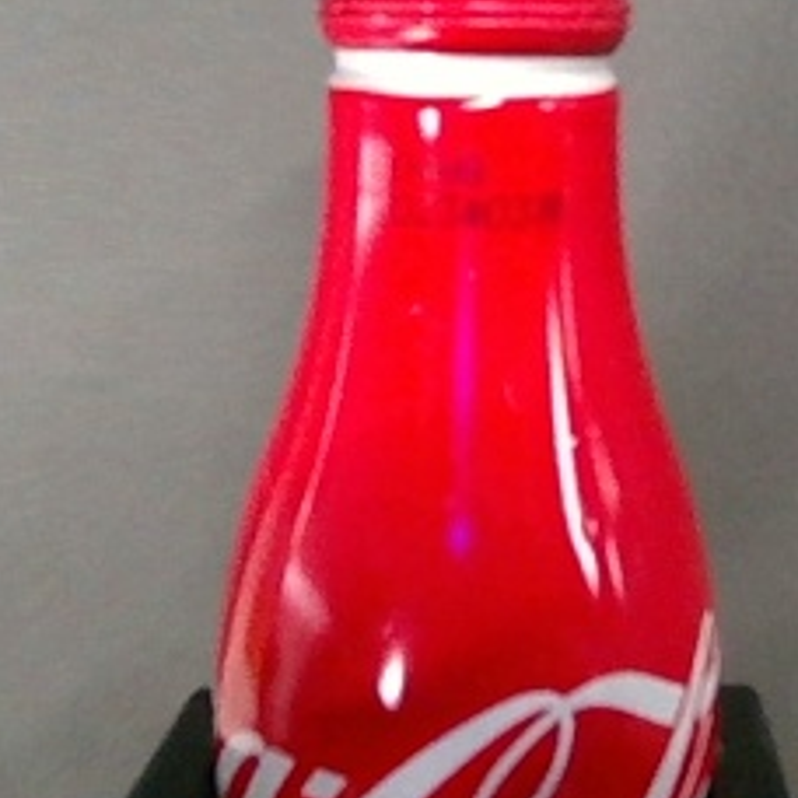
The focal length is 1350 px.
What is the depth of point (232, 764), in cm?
12.4
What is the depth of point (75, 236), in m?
0.212
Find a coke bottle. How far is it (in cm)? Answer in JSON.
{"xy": [467, 677], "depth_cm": 11.2}
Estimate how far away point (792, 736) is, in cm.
22.9
